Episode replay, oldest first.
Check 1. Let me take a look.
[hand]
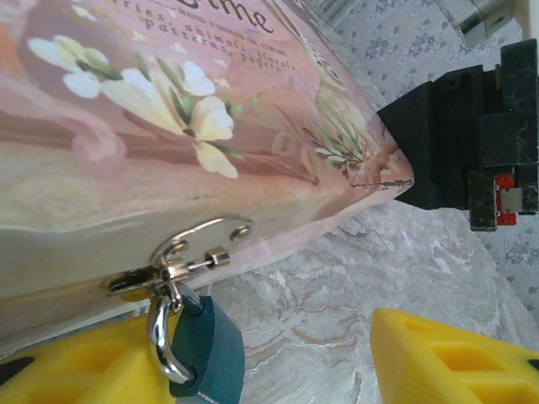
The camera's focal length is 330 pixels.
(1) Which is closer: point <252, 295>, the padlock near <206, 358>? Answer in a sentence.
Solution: Of point <252, 295> and the padlock near <206, 358>, the lower depth value goes to the padlock near <206, 358>.
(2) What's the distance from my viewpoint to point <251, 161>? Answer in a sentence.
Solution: The distance between the camera and point <251, 161> comes out to 7.0 cm.
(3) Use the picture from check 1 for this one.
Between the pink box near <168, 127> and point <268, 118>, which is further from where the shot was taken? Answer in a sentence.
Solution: Between the pink box near <168, 127> and point <268, 118>, the one that lies farther from the camera is point <268, 118>.
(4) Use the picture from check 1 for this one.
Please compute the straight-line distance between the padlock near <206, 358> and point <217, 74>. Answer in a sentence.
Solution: distance from the padlock near <206, 358> to point <217, 74> is roughly 6.6 cm
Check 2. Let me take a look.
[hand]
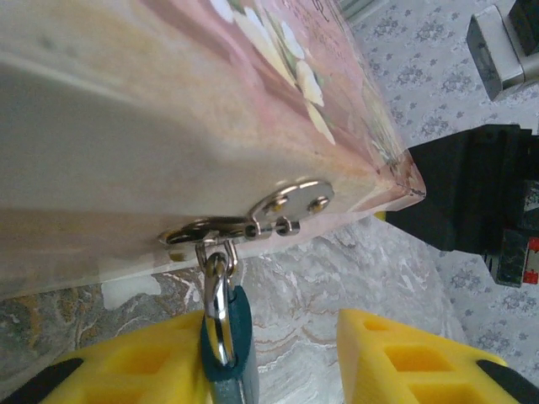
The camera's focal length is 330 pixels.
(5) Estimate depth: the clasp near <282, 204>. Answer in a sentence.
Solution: The camera is separated from the clasp near <282, 204> by 6.1 cm.
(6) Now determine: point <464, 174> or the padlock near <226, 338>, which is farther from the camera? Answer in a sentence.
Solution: Measured from the camera, the farther of point <464, 174> and the padlock near <226, 338> is point <464, 174>.
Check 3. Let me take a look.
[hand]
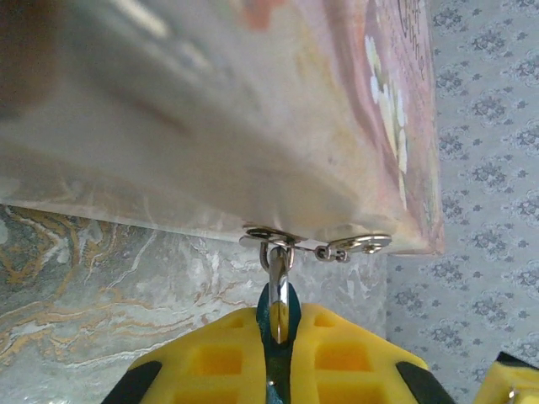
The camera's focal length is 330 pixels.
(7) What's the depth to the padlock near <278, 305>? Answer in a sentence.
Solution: Seen from the camera, the padlock near <278, 305> lies at a depth of 7.6 cm.
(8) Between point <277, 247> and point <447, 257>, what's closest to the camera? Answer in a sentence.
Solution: Between point <277, 247> and point <447, 257>, the one that comes first in depth is point <277, 247>.
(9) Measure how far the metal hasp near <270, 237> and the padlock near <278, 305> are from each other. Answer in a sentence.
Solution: As the crow flies, the metal hasp near <270, 237> to the padlock near <278, 305> is 1.6 cm.
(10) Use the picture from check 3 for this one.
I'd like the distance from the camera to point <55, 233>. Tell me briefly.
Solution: The z-distance from the camera to point <55, 233> is 10.1 cm.
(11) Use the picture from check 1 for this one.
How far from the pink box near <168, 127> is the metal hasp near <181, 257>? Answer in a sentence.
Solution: From the metal hasp near <181, 257> to the pink box near <168, 127> it is 2.5 cm.
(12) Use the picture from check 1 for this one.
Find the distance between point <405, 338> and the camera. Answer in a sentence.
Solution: From where the picture was taken, point <405, 338> is about 7.1 cm away.
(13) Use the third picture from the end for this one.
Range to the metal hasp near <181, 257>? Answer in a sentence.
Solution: The z-distance from the camera to the metal hasp near <181, 257> is 6.5 cm.
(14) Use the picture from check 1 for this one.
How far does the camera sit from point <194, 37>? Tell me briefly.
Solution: Point <194, 37> is at a depth of 7.9 cm.
